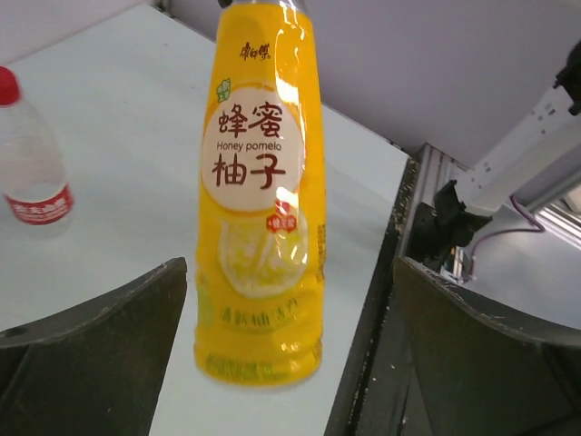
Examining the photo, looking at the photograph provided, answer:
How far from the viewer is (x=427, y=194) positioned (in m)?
0.76

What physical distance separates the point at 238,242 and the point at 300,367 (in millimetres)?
63

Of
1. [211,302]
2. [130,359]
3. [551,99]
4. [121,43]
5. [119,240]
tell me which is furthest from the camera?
[121,43]

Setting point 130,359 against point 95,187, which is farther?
point 95,187

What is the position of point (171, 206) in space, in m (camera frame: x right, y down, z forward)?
(-0.188, -0.022, 0.542)

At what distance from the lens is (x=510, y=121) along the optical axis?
763 millimetres

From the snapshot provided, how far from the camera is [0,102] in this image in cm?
30.0

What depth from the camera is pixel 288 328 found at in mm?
159

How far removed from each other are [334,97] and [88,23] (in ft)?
1.79

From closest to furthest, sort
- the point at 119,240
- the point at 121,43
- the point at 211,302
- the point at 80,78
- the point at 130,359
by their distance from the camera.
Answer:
the point at 130,359, the point at 211,302, the point at 119,240, the point at 80,78, the point at 121,43

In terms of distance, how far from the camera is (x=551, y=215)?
34.91 inches

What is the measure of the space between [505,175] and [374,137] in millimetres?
380

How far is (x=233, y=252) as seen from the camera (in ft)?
0.51

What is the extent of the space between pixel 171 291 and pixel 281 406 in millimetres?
372

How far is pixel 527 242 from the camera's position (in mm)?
791

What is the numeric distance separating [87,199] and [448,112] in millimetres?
741

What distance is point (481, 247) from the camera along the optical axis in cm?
72.7

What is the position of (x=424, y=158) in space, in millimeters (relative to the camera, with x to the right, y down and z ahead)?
(309, -147, 836)

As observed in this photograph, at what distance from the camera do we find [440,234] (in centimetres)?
61.0

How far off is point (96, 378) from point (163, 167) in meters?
0.53

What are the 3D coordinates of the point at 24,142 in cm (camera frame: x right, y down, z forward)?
(-25.8, -7.5, 33.6)

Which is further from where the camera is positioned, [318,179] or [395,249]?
[395,249]

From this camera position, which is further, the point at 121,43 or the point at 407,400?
the point at 121,43
